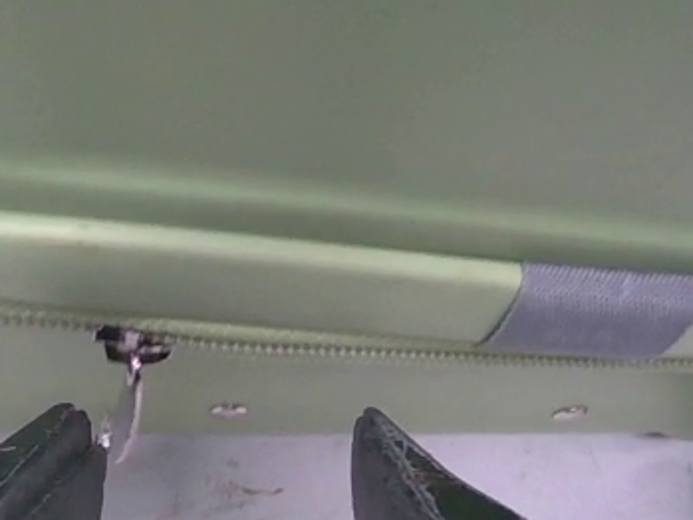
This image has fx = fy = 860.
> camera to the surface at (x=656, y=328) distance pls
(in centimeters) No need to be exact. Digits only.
14
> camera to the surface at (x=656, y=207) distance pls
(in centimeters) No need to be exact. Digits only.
13
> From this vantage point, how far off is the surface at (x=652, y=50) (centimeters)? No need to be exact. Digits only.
10
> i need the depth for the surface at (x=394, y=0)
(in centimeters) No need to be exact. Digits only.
9
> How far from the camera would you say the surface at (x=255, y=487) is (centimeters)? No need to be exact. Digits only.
25
